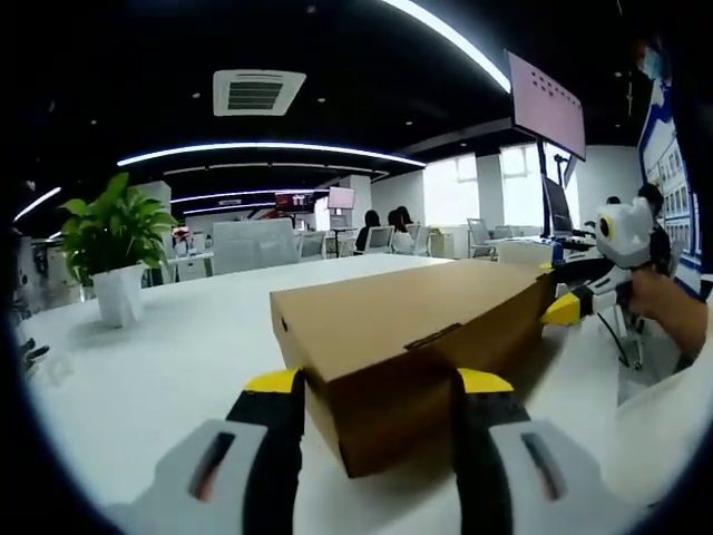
How far does the camera sit from the point at (381, 262)?
A. 2.0 metres
B. 1.0 metres
C. 4.2 metres
D. 0.5 metres
B.

The point at (188, 196) is how far from the camera?
A. 6.6 metres
B. 4.4 metres
B.

How far is the point at (429, 382) from where the picture was taken? Measure in m. Roughly is fine.
0.1 metres

Next, the distance between the point at (520, 136) and the point at (195, 223).
A. 7.7 metres
B. 4.1 metres
A.

